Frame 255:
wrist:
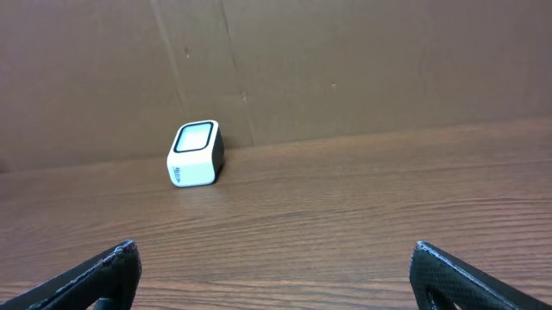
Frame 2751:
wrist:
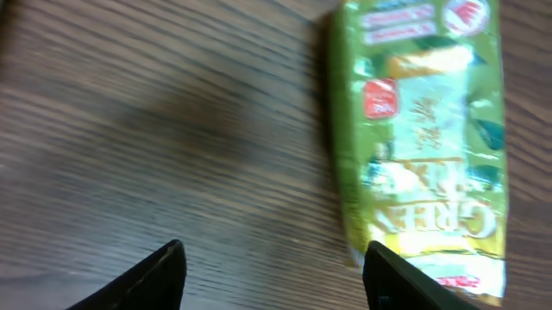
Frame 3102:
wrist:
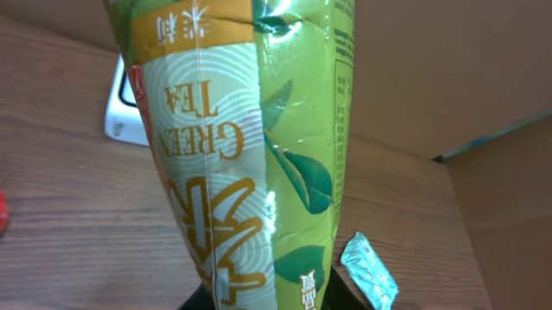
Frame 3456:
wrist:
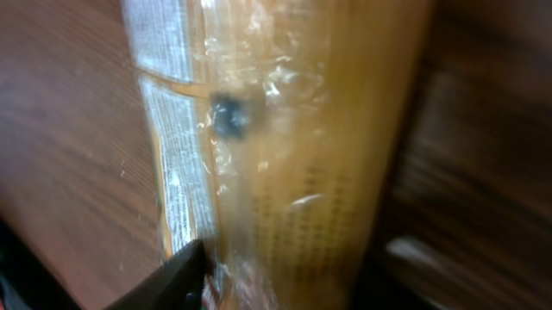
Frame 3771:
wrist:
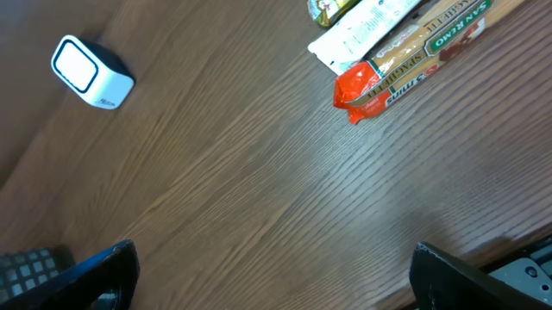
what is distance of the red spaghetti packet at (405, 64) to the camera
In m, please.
0.310
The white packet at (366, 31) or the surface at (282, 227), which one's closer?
white packet at (366, 31)
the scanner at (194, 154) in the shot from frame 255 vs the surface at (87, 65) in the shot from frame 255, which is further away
surface at (87, 65) in the shot from frame 255
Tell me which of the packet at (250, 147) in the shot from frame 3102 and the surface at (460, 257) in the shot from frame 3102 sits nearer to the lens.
packet at (250, 147) in the shot from frame 3102
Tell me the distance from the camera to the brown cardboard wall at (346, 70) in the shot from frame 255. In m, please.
0.553
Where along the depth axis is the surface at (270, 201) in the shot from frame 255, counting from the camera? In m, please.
0.442
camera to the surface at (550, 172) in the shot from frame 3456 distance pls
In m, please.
0.062
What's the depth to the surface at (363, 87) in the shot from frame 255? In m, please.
0.562
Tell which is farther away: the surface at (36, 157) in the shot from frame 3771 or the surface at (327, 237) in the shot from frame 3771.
surface at (36, 157) in the shot from frame 3771
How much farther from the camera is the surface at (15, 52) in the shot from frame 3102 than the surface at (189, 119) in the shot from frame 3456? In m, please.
0.299
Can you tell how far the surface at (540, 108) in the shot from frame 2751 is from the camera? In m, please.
0.167
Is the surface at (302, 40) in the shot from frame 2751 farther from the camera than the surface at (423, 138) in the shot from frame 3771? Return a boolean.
False
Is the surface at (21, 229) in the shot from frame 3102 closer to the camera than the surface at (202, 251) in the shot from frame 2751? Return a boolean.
False
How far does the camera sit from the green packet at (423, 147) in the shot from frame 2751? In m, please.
0.115
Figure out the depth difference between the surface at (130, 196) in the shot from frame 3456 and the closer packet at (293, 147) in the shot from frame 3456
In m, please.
0.092
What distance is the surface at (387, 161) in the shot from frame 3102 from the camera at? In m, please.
0.681
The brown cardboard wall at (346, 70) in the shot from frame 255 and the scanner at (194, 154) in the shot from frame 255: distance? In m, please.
0.336
